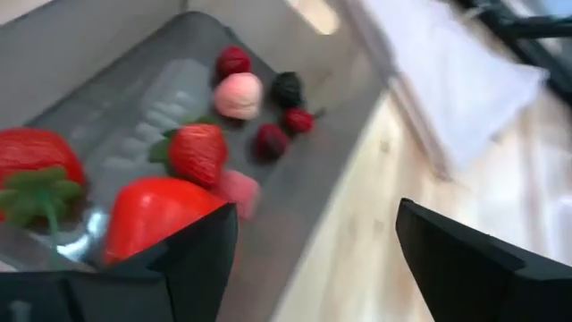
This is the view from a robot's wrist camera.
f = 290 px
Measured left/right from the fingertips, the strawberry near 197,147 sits 58 mm to the left.
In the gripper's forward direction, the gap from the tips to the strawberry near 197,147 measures 48 mm.
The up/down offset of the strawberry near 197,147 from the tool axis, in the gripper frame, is 12 mm up.
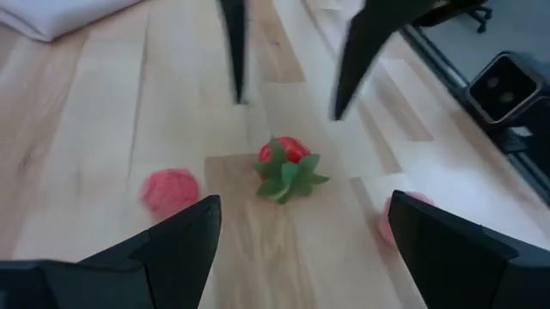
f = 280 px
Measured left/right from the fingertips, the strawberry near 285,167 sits 6 mm to the left.
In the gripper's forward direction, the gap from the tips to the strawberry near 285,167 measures 39 mm.
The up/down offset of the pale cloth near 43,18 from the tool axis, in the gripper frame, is 84 mm up.
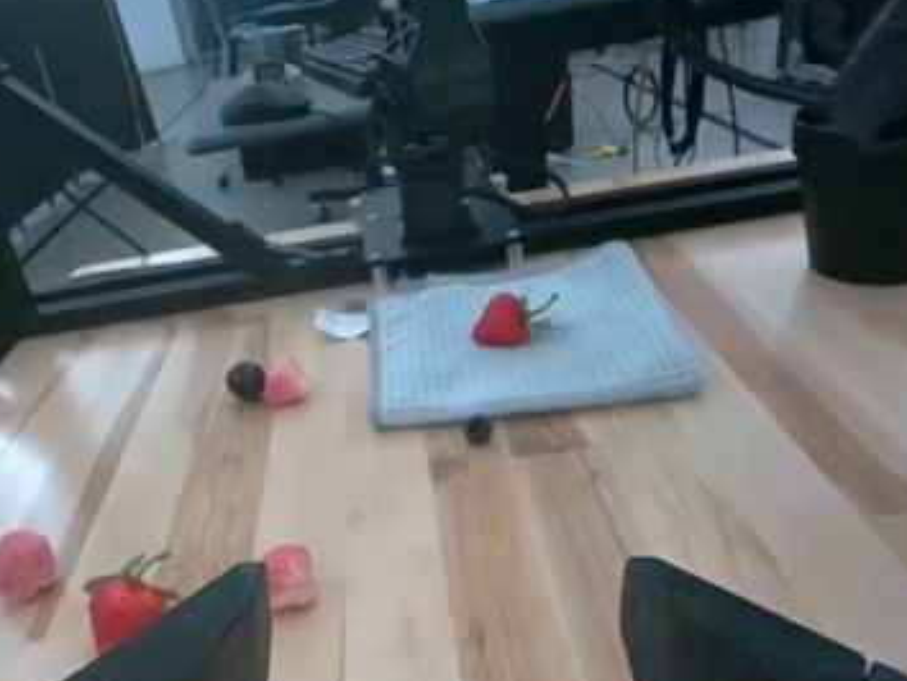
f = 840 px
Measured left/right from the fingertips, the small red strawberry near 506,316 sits 72 mm to the right.
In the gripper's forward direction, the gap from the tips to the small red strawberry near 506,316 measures 406 mm.
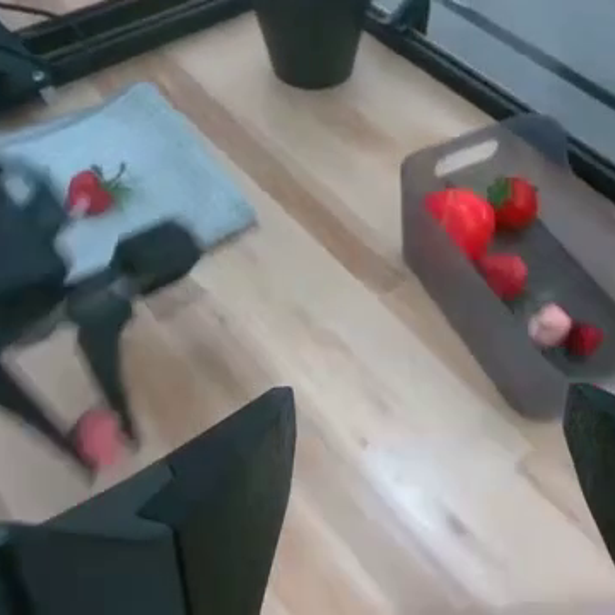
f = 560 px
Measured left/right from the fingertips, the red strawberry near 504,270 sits 78 mm to the right.
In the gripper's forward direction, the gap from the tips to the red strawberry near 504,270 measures 284 mm.
